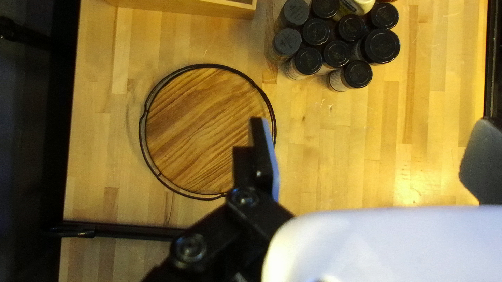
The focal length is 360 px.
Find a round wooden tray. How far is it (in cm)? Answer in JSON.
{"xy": [204, 101], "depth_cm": 64.8}
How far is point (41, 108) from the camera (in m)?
0.836
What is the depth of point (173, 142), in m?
0.648
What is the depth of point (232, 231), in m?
0.101
